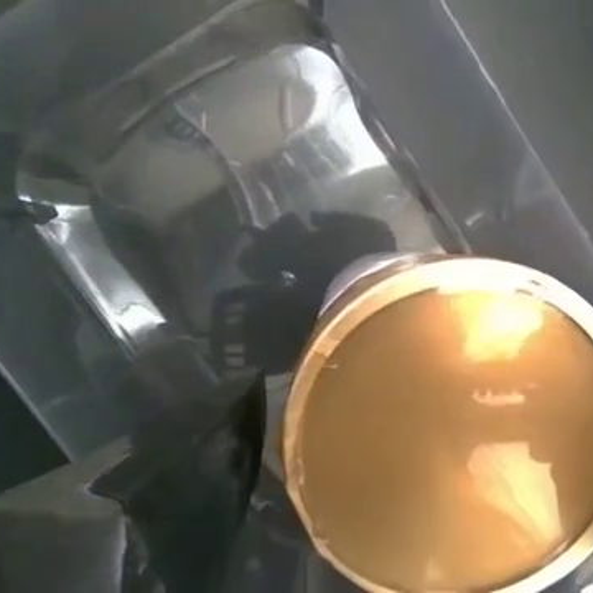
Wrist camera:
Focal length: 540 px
finger-to-brown-lidded round jar at 460,422 gap: 2.4 cm
